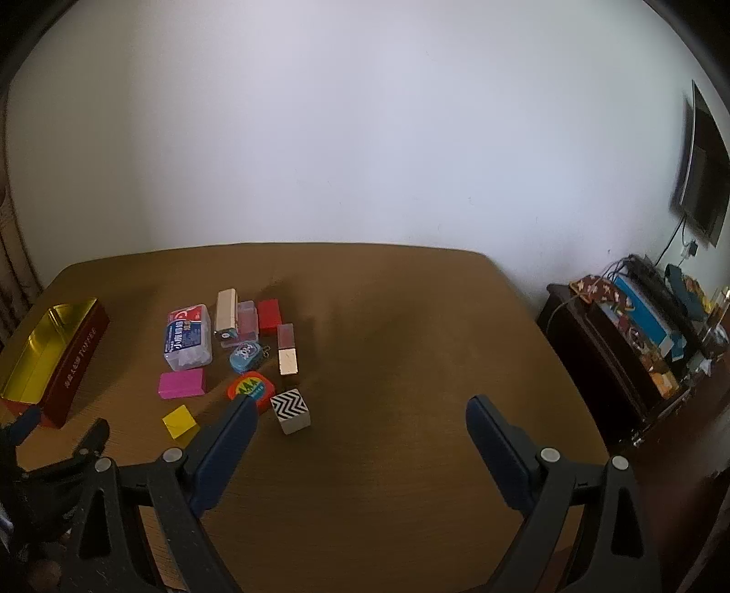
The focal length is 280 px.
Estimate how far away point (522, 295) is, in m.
0.707
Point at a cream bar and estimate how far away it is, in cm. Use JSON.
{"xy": [226, 309], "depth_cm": 32.6}
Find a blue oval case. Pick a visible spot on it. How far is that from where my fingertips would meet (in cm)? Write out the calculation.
Where the fingertips would meet: at (361, 393), depth ≈ 12.9 cm
Blue oval case: at (245, 357), depth ≈ 30.1 cm
Forward = object depth − fingertip depth = 30.1 − 12.9 = 17.2 cm
Right of the fingertips ≈ -13.0 cm
Down from the fingertips ≈ 1.2 cm
Total distance = √(forward² + right² + down²) = √(17.2² + (-13.0)² + 1.2²) = 21.6 cm
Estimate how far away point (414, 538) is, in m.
0.185
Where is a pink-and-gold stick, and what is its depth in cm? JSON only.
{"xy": [286, 348], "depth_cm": 31.7}
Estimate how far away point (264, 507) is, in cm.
19.8
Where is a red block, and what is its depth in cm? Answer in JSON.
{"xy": [269, 314], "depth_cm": 36.6}
